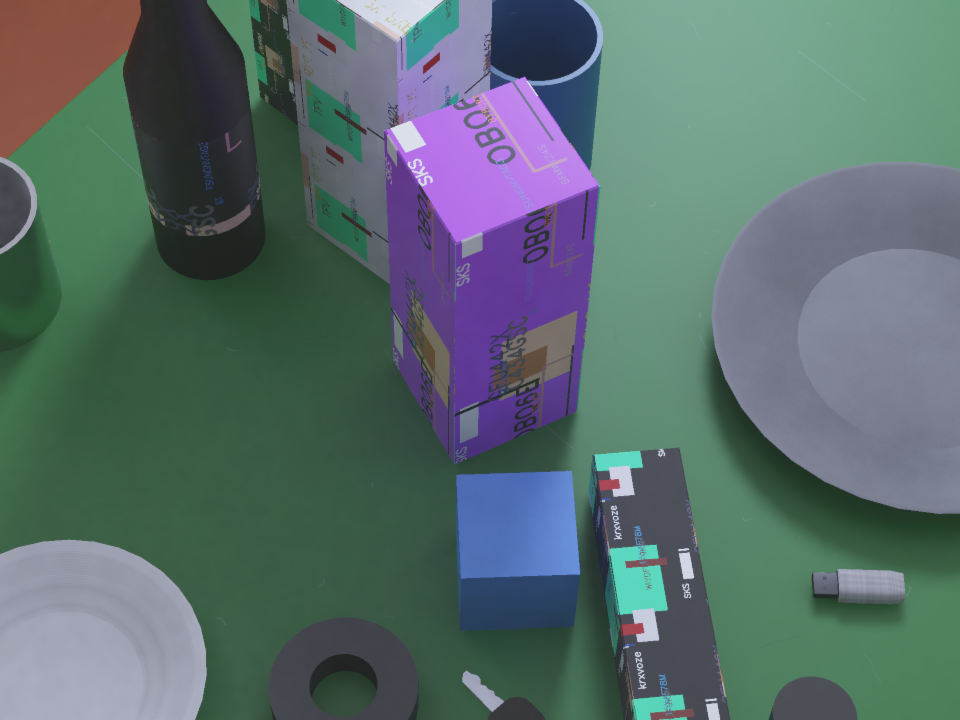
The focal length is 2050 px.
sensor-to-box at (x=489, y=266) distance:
916 millimetres.
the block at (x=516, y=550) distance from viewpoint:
959 millimetres.
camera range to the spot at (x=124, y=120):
1170 millimetres.
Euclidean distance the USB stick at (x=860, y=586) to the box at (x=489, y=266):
252 millimetres.
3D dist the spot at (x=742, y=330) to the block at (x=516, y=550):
199 millimetres.
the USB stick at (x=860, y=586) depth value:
1002 millimetres.
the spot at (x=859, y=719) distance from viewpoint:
974 millimetres.
